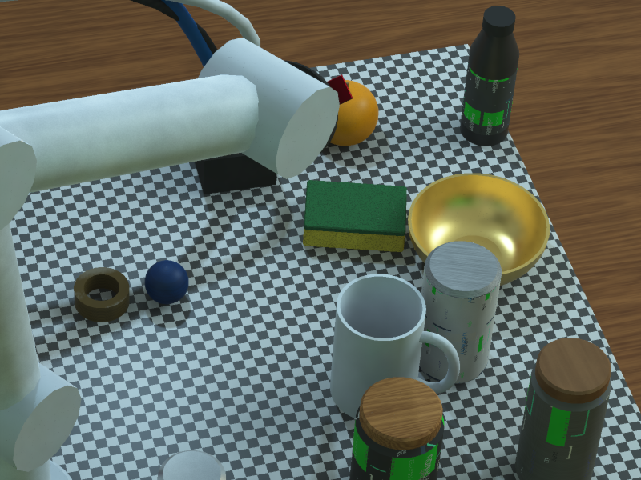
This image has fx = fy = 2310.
The bowl @ (x=481, y=220) appears at a camera distance of 2.17 m.
Between the jar @ (x=397, y=432) and pixel (x=323, y=186), the one that comes first in depth is the jar @ (x=397, y=432).
The distance from the camera to the can @ (x=460, y=307) comes out to 1.96 m.
Pixel (x=560, y=471) lies at roughly 1.92 m from the camera.
